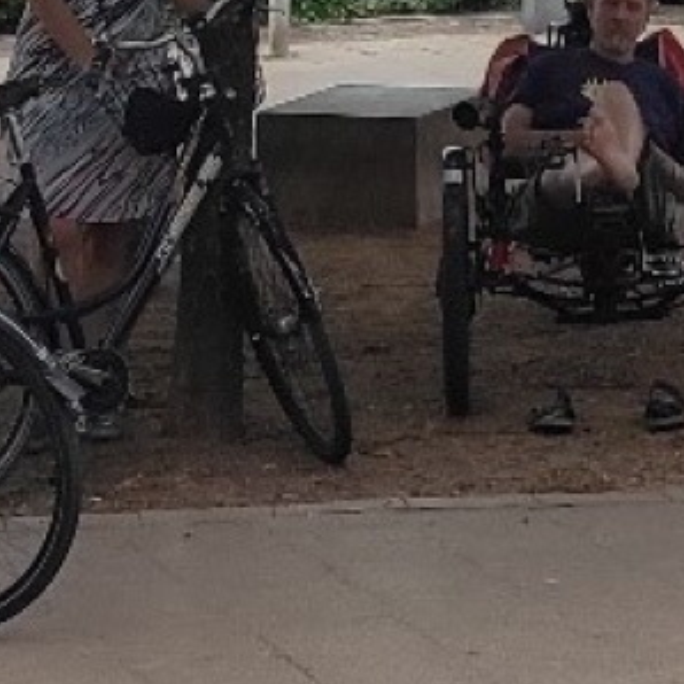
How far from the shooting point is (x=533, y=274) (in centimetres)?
832

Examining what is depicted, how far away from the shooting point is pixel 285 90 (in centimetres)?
1526

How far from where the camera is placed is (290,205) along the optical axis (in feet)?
36.4

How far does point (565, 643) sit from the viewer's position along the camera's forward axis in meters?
6.19

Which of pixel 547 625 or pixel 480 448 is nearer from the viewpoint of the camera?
pixel 547 625

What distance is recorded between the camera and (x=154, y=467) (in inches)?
302

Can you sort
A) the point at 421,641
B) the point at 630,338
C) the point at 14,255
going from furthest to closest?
the point at 630,338 → the point at 14,255 → the point at 421,641

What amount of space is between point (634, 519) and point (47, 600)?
4.60 feet

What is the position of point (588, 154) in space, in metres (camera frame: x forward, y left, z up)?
(8.26, -0.64, 0.49)

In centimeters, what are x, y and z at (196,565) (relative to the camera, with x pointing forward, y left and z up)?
(678, 31, -47)

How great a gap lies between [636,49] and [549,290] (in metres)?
0.89

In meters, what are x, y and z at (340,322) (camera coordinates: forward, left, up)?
(9.50, 0.00, 0.06)

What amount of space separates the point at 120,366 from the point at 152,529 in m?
0.56

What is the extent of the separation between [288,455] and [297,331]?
378 mm

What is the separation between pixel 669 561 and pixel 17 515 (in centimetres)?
138

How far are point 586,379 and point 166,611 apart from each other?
8.45ft

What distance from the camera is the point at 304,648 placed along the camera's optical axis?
242 inches

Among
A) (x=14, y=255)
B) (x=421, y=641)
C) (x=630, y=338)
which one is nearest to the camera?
(x=421, y=641)

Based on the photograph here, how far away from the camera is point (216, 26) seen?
768 cm

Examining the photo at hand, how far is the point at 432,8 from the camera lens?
61.6ft

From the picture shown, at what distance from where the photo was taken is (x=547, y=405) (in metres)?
8.27

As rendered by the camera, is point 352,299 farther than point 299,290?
Yes

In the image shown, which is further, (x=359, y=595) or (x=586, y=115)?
(x=586, y=115)
